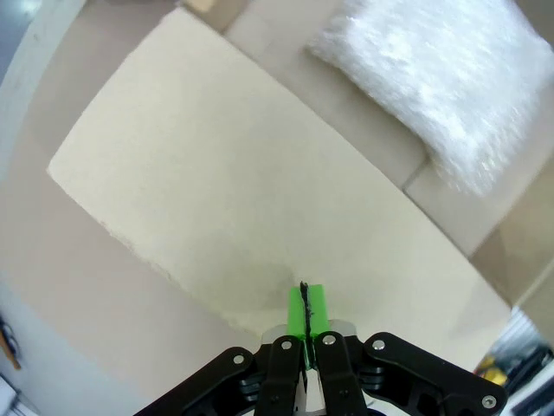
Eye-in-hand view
Q: The spot at 388,312 is how far from the spot at 34,117? (in cm) A rough figure will do. Format: JSON
A: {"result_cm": 40}
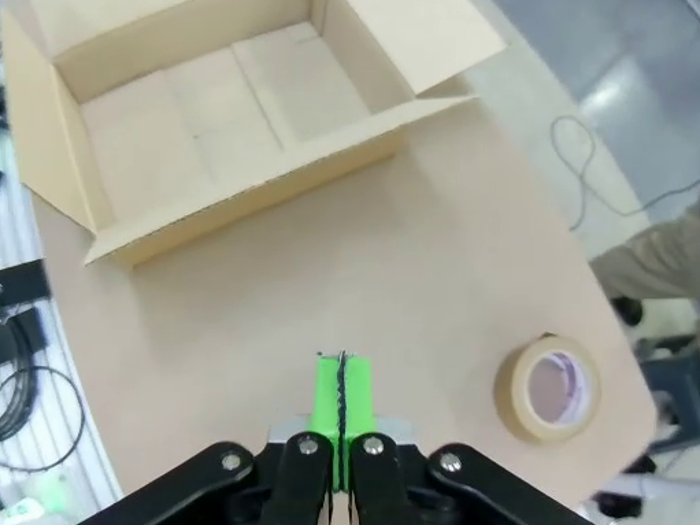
Q: The spot at 481,51 is how far from the spot at 152,446? (in cm) A rough figure will do. Format: JSON
A: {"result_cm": 54}
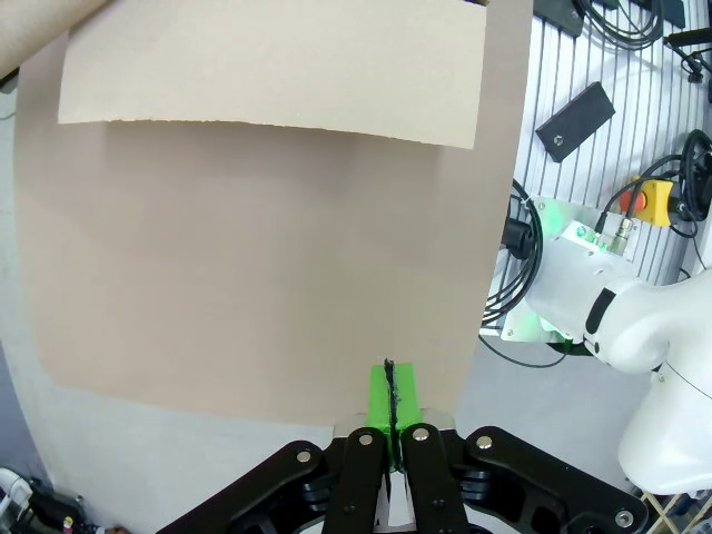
Q: The spot at 444,108 is how far from the spot at 611,49? (in cm) A rough figure will do. Format: JSON
A: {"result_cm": 48}
